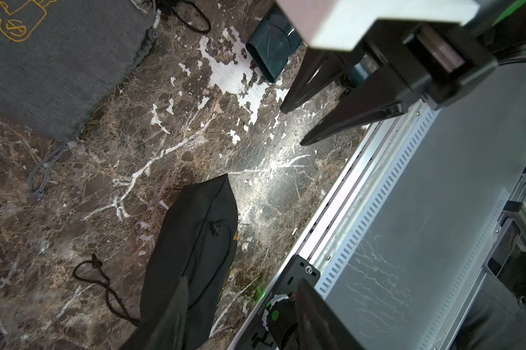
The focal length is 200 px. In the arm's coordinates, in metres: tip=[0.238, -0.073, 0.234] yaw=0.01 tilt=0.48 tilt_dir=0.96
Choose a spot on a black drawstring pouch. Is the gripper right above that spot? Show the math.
Black drawstring pouch: at (193, 253)
Going straight down, the gripper lands at: (205, 211)
Offset right in the image ≈ -0.015 m
Offset up in the image ≈ -0.044 m
Image right, in the arm's axes = (cos(yaw), sin(yaw)) = (cos(0.01), sin(0.01)) = (1.000, 0.010)
Image up, in the arm's axes = (-sin(yaw), cos(yaw)) = (-0.010, 1.000)
Move = offset right * image right + offset up * image up = -0.015 * (1.000, 0.010) + (-0.044) * (-0.010, 1.000) = (-0.015, -0.044) m
Goal = tip + move = (0.238, -0.073) + (-0.015, -0.044) = (0.223, -0.117) m
Distance to move = sqrt((-0.015)^2 + (-0.044)^2) = 0.046 m
Lined up (within 0.02 m)? 0.046 >= 0.02, so no
